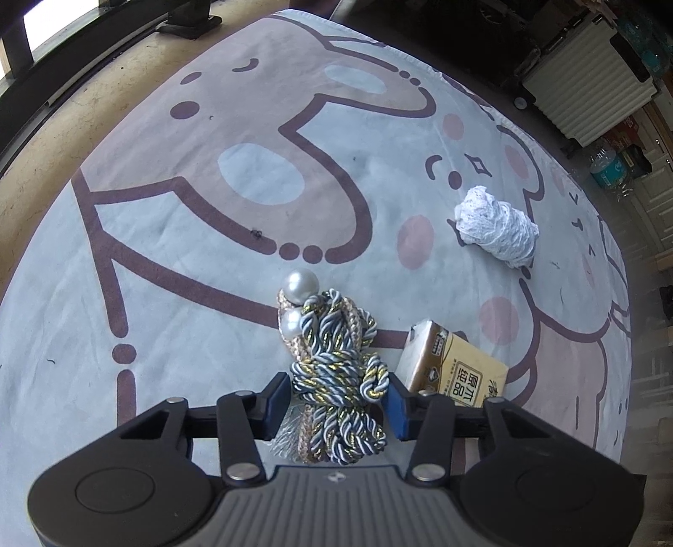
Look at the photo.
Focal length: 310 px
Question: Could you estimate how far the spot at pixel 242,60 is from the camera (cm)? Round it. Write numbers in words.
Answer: Twenty-two centimetres

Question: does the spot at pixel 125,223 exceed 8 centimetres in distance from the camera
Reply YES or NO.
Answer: YES

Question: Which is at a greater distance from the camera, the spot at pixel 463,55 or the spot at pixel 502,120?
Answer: The spot at pixel 463,55

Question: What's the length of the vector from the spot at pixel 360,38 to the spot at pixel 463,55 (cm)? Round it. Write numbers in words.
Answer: Sixty-nine centimetres

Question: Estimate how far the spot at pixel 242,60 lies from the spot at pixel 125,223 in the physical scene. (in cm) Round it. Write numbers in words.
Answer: Twenty centimetres

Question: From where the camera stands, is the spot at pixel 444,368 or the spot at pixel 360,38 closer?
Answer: The spot at pixel 444,368

